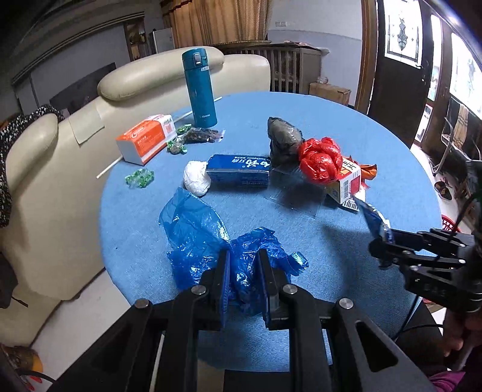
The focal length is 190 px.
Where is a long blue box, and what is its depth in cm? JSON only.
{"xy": [239, 170], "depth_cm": 25.6}
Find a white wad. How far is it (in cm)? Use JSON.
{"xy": [197, 179], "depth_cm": 27.6}
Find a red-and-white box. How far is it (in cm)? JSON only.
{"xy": [346, 184], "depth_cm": 22.4}
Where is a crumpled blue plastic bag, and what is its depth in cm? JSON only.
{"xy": [208, 241], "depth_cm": 12.7}
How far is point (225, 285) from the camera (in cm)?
8.3
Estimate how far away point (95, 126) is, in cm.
42.0
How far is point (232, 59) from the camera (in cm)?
68.7
